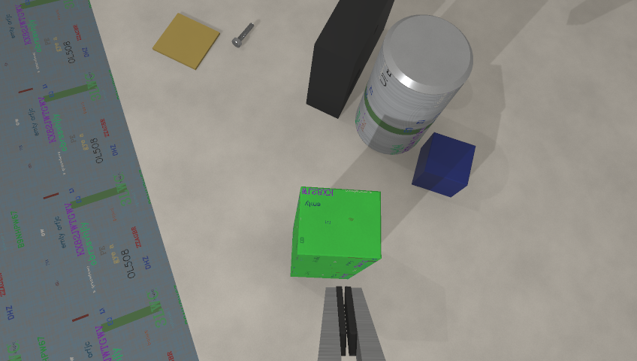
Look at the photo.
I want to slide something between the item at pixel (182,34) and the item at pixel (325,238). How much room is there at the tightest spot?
7.1 inches
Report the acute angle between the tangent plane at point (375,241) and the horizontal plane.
1°
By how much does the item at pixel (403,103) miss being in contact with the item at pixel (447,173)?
0.2 inches
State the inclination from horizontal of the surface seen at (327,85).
90°
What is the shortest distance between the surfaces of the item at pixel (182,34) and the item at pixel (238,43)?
0.6 inches
